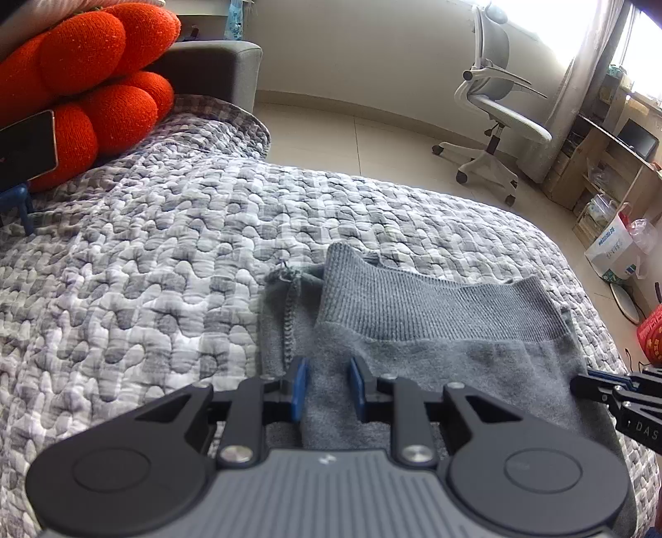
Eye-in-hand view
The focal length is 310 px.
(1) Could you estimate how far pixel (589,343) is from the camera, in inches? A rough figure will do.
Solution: 10 in
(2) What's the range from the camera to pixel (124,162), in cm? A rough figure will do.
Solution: 32 cm
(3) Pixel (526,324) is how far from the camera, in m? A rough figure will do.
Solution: 0.22 m
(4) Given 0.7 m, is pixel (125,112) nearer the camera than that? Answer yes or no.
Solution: Yes
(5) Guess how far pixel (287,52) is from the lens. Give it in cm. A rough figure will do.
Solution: 152 cm
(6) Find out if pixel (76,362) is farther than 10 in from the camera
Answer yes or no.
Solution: No
